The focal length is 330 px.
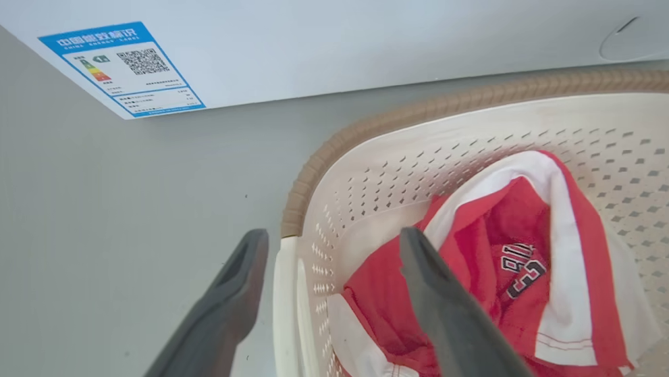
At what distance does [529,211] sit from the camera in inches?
9.47

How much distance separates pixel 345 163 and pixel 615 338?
21.2 centimetres

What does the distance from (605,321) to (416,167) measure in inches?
6.41

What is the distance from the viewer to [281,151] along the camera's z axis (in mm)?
332

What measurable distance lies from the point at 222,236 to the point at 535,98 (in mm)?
276

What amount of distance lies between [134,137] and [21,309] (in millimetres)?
195

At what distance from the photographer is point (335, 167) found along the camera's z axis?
20.6 centimetres

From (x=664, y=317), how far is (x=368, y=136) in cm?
27.2

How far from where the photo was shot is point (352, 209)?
0.26 metres

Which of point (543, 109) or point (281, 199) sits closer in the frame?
point (543, 109)

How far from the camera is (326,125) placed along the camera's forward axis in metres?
0.34

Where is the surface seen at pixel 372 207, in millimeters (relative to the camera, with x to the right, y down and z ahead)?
(31, 16, 274)

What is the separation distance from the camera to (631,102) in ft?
0.67

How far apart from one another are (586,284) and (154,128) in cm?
39.0

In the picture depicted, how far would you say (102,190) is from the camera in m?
0.32

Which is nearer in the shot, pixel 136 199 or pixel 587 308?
pixel 587 308

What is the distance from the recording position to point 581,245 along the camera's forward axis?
21.7 centimetres

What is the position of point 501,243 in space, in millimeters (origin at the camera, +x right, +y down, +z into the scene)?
(128, 42, 247)

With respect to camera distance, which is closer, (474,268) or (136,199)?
(474,268)

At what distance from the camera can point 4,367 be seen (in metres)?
0.28

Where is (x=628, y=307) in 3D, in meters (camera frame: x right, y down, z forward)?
(0.246, 0.099, 0.256)
